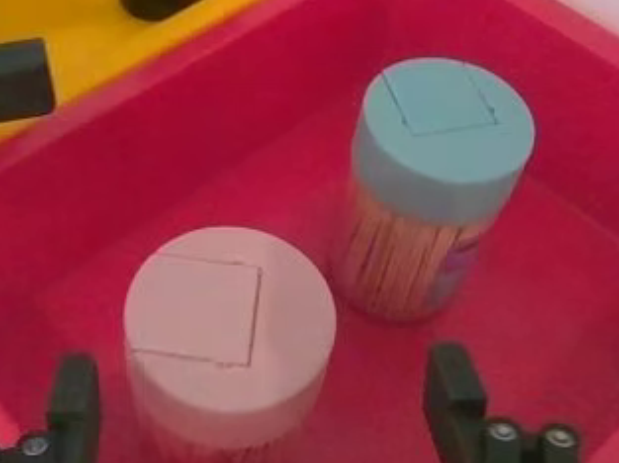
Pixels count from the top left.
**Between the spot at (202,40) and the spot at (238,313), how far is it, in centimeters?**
Approximately 11.2 cm.

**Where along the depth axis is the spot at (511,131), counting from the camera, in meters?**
Approximately 0.218 m.

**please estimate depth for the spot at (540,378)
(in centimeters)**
Approximately 26.8 cm.

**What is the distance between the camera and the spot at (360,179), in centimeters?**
Approximately 22.4 cm.

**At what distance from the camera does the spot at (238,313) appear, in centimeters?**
Approximately 17.5 cm.

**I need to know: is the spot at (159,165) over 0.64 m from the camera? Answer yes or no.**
No.

